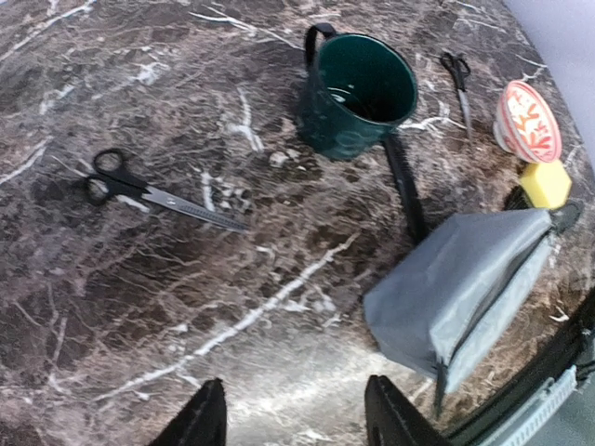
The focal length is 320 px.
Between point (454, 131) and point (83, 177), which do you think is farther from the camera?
point (454, 131)

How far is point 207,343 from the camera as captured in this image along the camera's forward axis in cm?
24.3

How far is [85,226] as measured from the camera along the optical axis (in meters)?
0.24

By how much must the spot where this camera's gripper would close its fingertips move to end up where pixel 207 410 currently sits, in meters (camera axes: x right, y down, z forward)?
(-0.025, -0.003, -0.017)

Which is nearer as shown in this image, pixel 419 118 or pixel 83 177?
pixel 83 177

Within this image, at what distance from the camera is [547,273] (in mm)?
338

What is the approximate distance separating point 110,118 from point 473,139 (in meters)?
0.41

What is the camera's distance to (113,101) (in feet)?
0.85

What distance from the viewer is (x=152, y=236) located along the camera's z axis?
0.25m

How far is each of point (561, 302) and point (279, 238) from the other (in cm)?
42.5

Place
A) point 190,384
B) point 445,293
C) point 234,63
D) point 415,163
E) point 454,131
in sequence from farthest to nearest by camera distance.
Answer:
point 454,131 > point 415,163 > point 234,63 > point 190,384 > point 445,293

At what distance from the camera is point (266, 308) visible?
0.26m

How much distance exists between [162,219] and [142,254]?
33mm

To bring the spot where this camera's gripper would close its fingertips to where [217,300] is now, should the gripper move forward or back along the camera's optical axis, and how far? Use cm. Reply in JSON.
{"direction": "forward", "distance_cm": 15.8}

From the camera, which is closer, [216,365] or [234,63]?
[216,365]

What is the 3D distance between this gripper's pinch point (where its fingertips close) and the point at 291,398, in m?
0.18

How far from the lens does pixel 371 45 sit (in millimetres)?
233

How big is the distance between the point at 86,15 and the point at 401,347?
47.1 centimetres

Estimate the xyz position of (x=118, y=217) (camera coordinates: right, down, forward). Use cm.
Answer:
(-14.5, -0.5, 24.5)

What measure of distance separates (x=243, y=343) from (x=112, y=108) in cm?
24.7

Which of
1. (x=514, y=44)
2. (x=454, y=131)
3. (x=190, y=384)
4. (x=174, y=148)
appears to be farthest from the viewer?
(x=514, y=44)

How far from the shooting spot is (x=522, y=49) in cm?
42.8

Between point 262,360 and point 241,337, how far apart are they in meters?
0.03

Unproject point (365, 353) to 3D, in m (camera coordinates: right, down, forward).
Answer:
(0.069, 0.117, 0.268)

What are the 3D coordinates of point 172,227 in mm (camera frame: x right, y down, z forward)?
(-97, 2, 253)

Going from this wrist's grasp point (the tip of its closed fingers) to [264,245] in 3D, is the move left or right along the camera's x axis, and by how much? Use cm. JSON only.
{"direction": "left", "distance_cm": 2.4}

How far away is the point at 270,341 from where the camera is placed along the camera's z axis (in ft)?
0.83
